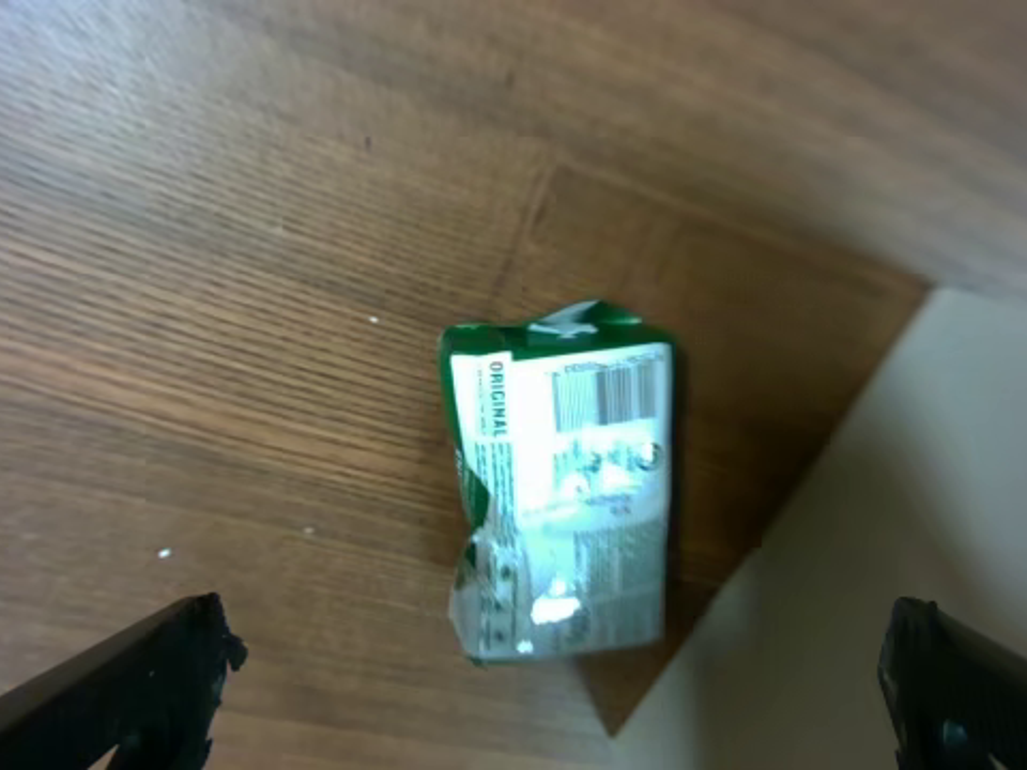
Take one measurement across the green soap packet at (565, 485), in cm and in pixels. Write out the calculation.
Physical size ≈ 9.0 cm
Edges: (558, 312), (573, 654)
Size in the image = sqrt((573 - 558)^2 + (654 - 312)^2) = 342 px
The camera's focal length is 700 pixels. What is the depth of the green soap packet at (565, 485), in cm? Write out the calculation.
Depth = focal length * physical size / size in the image = 700 * 9.0 / 342 = 18.4 cm
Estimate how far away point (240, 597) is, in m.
0.197
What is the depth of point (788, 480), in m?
0.217
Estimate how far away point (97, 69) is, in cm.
15.2
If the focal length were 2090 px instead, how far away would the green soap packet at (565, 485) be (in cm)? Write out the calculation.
Depth = focal length * physical size / size in the image = 2090 * 9.0 / 342 = 55.0 cm
